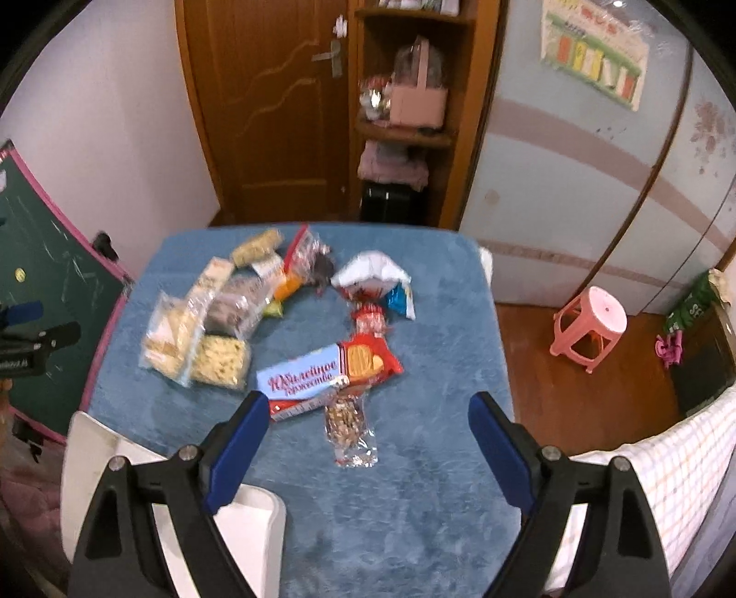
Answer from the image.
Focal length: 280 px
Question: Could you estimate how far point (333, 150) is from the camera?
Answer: Approximately 128.3cm.

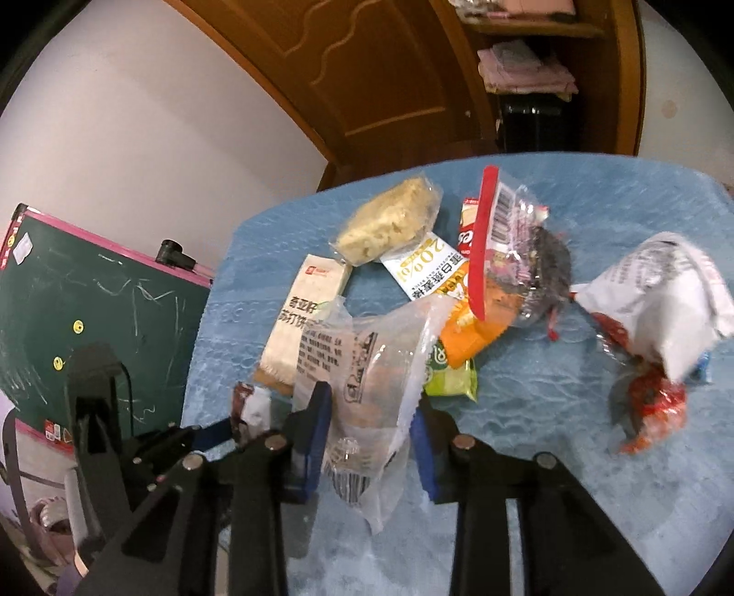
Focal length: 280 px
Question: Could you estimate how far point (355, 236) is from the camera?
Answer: Approximately 20.1cm.

